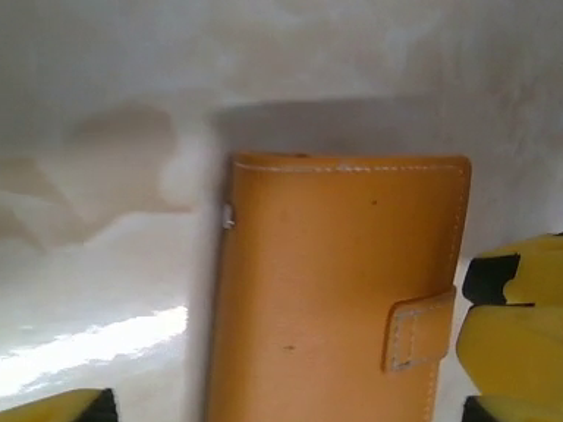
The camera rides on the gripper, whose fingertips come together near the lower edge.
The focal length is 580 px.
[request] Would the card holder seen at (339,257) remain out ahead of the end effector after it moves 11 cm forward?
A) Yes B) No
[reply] B)
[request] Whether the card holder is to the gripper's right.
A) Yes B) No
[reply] A)
